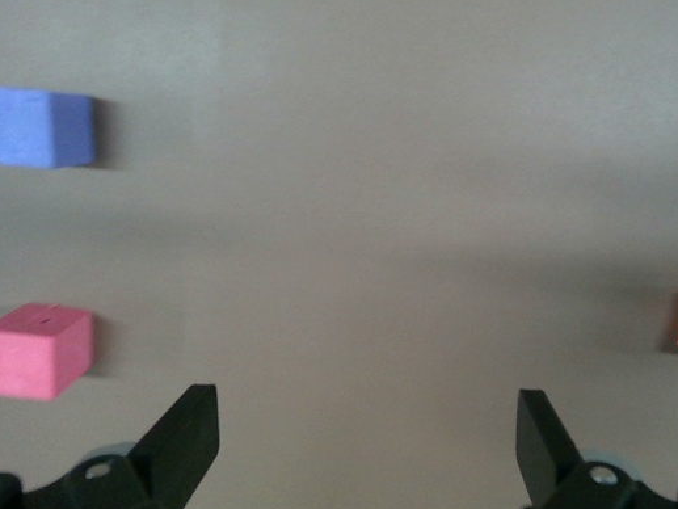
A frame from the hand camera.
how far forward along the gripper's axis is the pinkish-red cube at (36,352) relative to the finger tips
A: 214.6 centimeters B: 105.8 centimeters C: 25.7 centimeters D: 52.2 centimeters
C: 25.7 centimeters
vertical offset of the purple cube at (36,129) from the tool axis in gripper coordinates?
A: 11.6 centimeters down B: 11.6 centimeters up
B: 11.6 centimeters up
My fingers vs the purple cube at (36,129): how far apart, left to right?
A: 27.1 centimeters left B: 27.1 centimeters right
A: 27.1 centimeters left
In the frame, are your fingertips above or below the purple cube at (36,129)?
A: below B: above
A: below
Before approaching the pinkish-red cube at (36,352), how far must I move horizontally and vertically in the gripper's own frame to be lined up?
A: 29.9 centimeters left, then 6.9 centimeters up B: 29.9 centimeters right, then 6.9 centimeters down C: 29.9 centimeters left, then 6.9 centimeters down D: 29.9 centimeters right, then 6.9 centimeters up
C: 29.9 centimeters left, then 6.9 centimeters down
